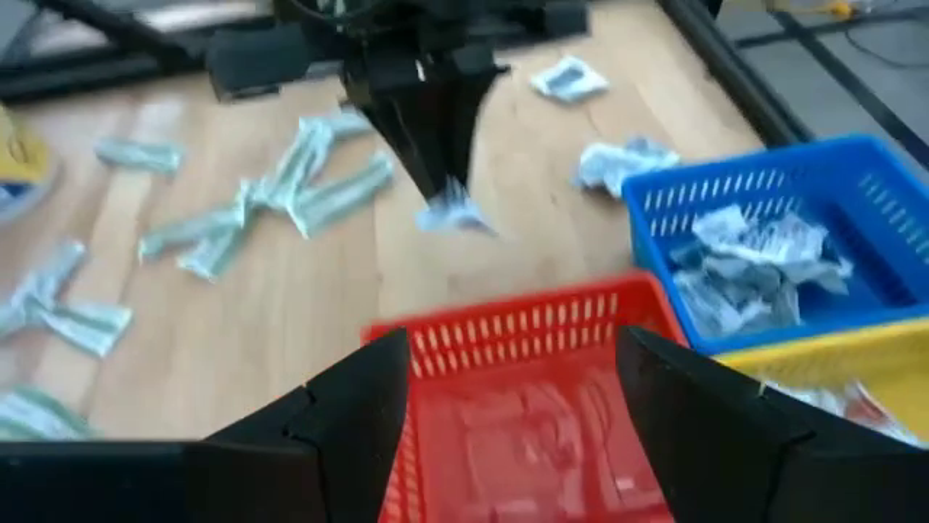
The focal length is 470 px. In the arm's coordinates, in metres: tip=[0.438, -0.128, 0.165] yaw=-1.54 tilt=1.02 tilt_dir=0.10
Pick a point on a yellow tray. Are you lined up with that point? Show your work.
Yellow tray: pixel (876, 356)
Going straight down, the gripper lands at: (522, 497)
Gap right in the picture ≈ 0.173 m
Gap up in the picture ≈ 0.050 m
Picture right, in the arm's axes = (cos(yaw), sin(yaw)) = (cos(-1.54), sin(-1.54)) = (0.031, -1.000)
Picture up, in the arm's axes = (-sin(yaw), cos(yaw)) = (1.000, 0.031)
Move = gap right * picture right + gap up * picture up = 0.173 * (0.031, -1.000) + 0.050 * (1.000, 0.031) = (0.055, -0.171) m
Target = tip + move = (0.438, -0.128) + (0.055, -0.171) = (0.493, -0.299) m
Distance to move = sqrt(0.055^2 + (-0.171)^2) = 0.180 m
Lined up (within 0.02 m)? 0.180 >= 0.02, so no
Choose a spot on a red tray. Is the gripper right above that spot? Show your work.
Red tray: pixel (520, 452)
Going straight down, the gripper lands at: (522, 497)
Gap right in the picture ≈ 0.001 m
Gap up in the picture ≈ 0.021 m
Picture right, in the arm's axes = (cos(yaw), sin(yaw)) = (cos(-1.54), sin(-1.54)) = (0.031, -1.000)
Picture up, in the arm's axes = (-sin(yaw), cos(yaw)) = (1.000, 0.031)
Move = gap right * picture right + gap up * picture up = 0.001 * (0.031, -1.000) + 0.021 * (1.000, 0.031) = (0.021, 0.000) m
Target = tip + move = (0.438, -0.128) + (0.021, 0.000) = (0.459, -0.128) m
Distance to move = sqrt(0.021^2 + 0.000^2) = 0.021 m
Lined up (within 0.02 m)? 0.021 >= 0.02, so no
